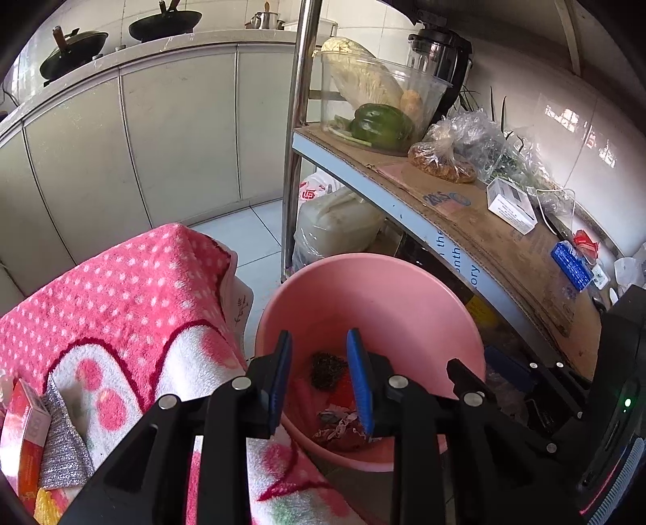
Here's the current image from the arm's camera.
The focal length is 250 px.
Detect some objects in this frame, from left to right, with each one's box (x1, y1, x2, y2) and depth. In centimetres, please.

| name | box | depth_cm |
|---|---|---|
| pink plastic basin | [255, 253, 485, 472] | 31.5 |
| clear plastic bag | [293, 187, 385, 271] | 48.8 |
| clear plastic bin | [319, 52, 451, 156] | 33.2 |
| green bell pepper | [349, 103, 415, 152] | 33.4 |
| clear plastic bag | [408, 119, 478, 183] | 30.7 |
| clear plastic bag | [450, 109, 509, 183] | 31.9 |
| small white box | [487, 178, 537, 235] | 24.4 |

